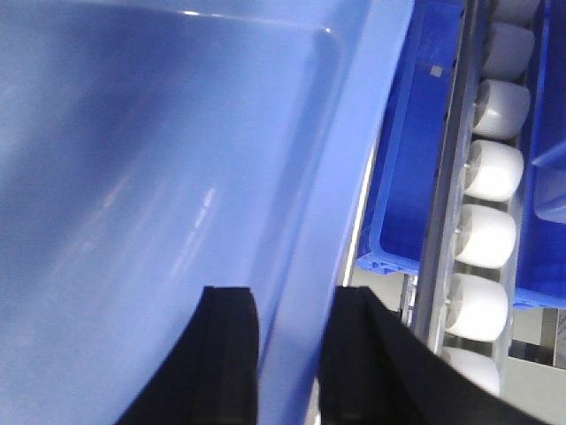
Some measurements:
Check whether the distance from the camera to the spot at pixel (142, 229) is below 300 millimeters. Yes.
Check whether the distance from the camera to the spot at pixel (26, 213) is below 100 millimeters. No.
Check whether the distance from the camera to the spot at pixel (340, 19) is below 400 millimeters. Yes.
Check whether the distance from the camera to the spot at pixel (9, 224) is below 500 millimeters. Yes.
Check whether the distance from the camera to the spot at pixel (449, 255) is below 100 millimeters. No.
Check whether the distance from the camera to the spot at pixel (238, 357) is below 52 millimeters. No.
how far between the spot at pixel (449, 255) and the spot at pixel (26, 213)
Report lengths in mm. Roughly is fine. 226 millimeters.
